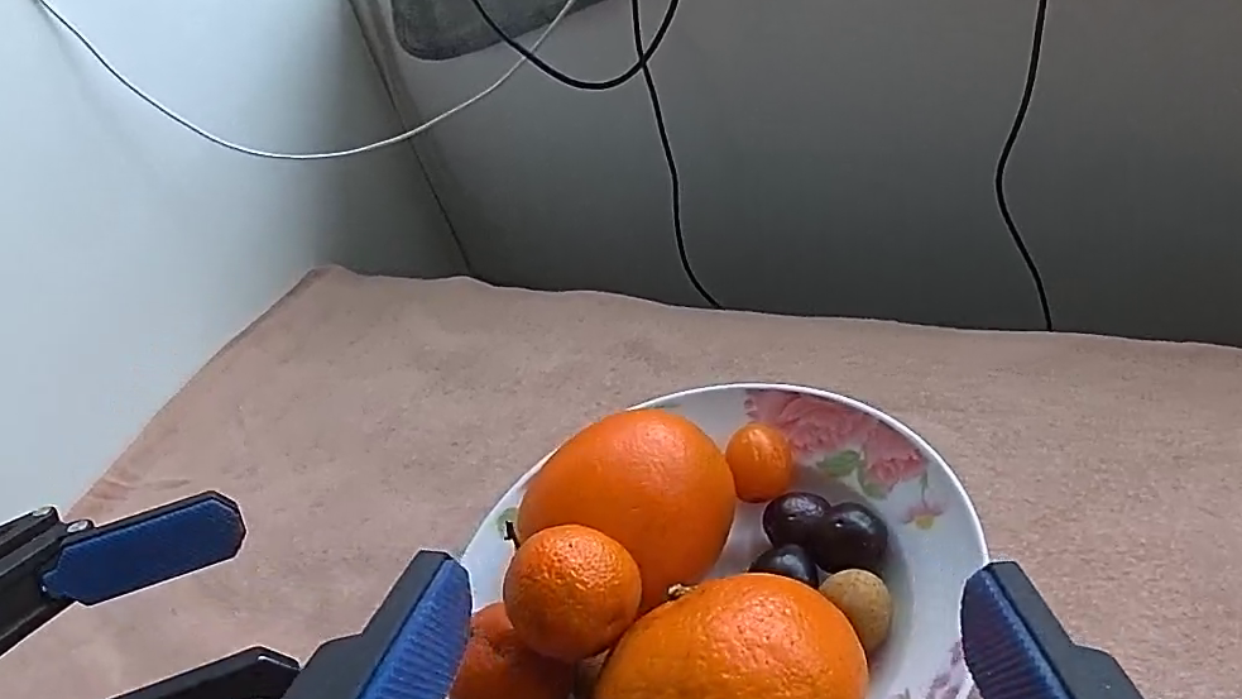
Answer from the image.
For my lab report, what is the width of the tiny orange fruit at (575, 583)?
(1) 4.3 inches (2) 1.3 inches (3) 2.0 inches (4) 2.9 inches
(2)
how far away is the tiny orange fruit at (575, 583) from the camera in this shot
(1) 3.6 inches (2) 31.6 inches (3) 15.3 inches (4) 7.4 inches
(4)
